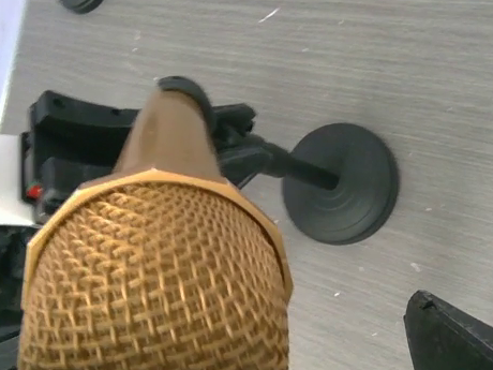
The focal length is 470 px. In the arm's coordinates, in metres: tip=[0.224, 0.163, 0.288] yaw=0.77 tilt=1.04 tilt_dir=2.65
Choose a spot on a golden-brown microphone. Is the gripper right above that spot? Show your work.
Golden-brown microphone: at (154, 353)
Going straight down, the gripper lands at: (428, 285)
Error right in the picture ≈ 0.028 m (measured parallel to the ground, though from here the point appears left of the landing spot)
Error up in the picture ≈ -0.005 m
Picture right, in the arm's axes = (cos(yaw), sin(yaw)) = (cos(0.77), sin(0.77)) = (0.718, 0.696)
Picture up, in the arm's axes = (-sin(yaw), cos(yaw)) = (-0.696, 0.718)
Move = error right × picture right + error up × picture up = 0.028 × (0.718, 0.696) + (-0.005) × (-0.696, 0.718) = (0.024, 0.016) m
New position = tip + move = (0.224, 0.163) + (0.024, 0.016) = (0.248, 0.179) m
Distance to move = √(0.024² + 0.016²) = 0.029 m
Lined up (within 0.02 m)? 0.029 ≥ 0.02, so no
